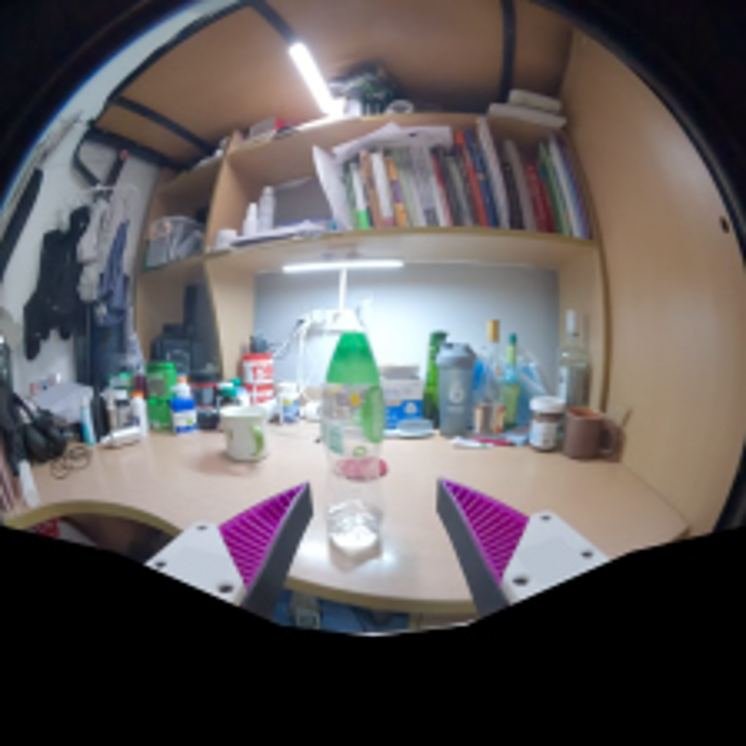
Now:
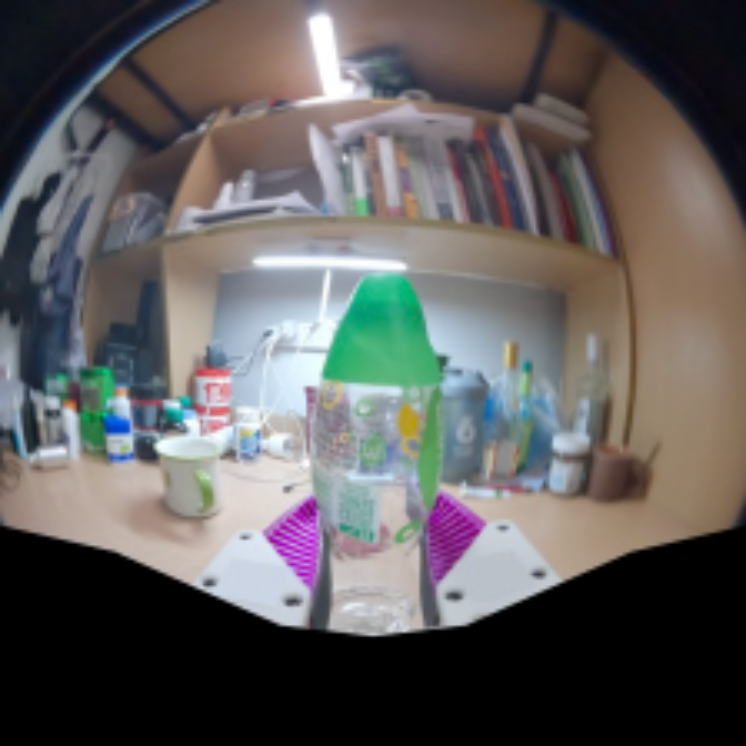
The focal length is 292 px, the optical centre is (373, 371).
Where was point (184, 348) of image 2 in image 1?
[232, 338]
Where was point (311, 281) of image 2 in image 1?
[330, 278]
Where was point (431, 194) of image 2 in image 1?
[418, 202]
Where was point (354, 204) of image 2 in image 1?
[357, 217]
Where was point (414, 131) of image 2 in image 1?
[401, 143]
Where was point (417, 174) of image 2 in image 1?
[406, 184]
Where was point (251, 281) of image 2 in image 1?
[282, 279]
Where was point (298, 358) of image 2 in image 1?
[326, 339]
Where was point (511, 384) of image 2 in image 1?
[495, 355]
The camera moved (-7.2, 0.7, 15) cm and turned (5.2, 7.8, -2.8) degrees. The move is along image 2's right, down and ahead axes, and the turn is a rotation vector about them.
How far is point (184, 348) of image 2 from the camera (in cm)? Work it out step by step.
Match in image 1: (232, 338)
Lens distortion: too large to triangulate
Depth by eye ≈ 60.5 cm
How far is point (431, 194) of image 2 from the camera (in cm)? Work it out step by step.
Match in image 1: (418, 202)
Lens distortion: too large to triangulate
Depth by eye ≈ 47.4 cm
